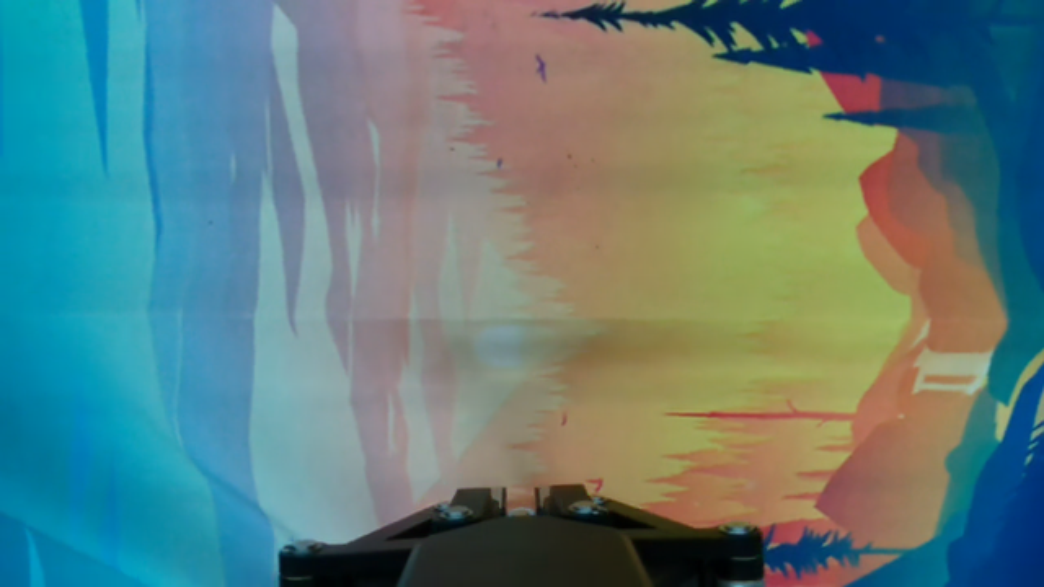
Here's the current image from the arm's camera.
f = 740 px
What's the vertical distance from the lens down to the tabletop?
about 9.9 inches
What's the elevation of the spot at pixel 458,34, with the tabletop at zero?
about 0.0 inches
